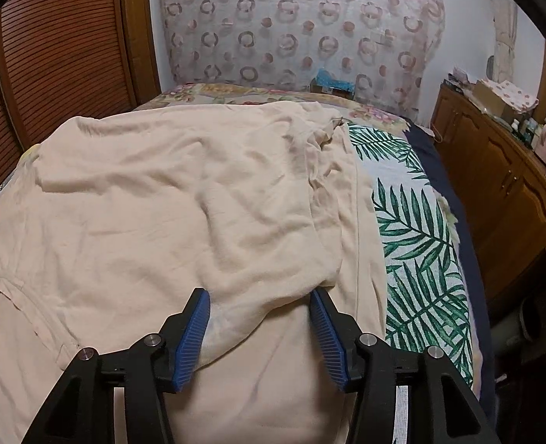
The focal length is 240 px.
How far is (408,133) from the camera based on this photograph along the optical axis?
0.952m

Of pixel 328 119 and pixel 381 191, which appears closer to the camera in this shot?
pixel 381 191

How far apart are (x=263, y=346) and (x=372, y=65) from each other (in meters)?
1.887

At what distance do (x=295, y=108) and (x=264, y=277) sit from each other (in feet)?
0.684

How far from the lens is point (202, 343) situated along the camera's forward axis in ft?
0.316

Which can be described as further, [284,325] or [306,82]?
[306,82]

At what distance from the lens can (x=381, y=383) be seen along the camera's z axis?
5.4 centimetres

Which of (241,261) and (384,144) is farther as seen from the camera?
(384,144)

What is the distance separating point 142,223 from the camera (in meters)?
0.151

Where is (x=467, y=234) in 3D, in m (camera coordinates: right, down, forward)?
(0.572, 0.028, 0.534)

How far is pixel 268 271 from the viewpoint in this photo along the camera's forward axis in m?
0.119

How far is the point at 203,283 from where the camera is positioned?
118 mm

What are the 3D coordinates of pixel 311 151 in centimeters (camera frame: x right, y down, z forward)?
(3.0, -5.5, 18.2)

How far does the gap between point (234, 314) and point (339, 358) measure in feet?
0.179

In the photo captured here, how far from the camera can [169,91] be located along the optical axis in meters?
1.110

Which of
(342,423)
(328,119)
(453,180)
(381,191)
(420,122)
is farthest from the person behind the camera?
(420,122)

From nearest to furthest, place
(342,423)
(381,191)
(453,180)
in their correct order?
1. (342,423)
2. (381,191)
3. (453,180)

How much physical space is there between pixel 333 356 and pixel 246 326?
0.046 meters

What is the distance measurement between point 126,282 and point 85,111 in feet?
3.629

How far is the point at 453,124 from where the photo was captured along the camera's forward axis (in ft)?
3.842

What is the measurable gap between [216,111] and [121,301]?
231 mm

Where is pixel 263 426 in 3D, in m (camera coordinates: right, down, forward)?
(-0.003, 0.090, 0.078)

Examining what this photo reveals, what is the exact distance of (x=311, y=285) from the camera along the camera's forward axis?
115 millimetres
